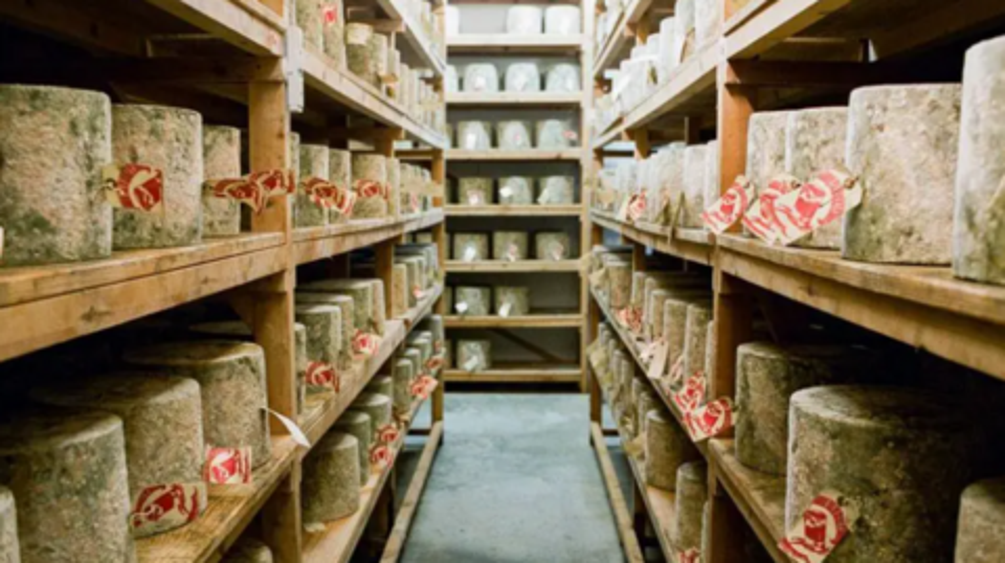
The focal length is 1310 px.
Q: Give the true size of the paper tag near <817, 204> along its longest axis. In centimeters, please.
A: 15.7 cm
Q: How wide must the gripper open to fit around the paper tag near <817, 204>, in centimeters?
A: 7.4 cm
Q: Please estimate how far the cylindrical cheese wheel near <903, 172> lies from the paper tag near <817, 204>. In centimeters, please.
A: 15.9 cm
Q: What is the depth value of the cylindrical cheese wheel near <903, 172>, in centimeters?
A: 211.6 cm
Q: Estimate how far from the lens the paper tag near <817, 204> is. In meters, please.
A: 2.217 m
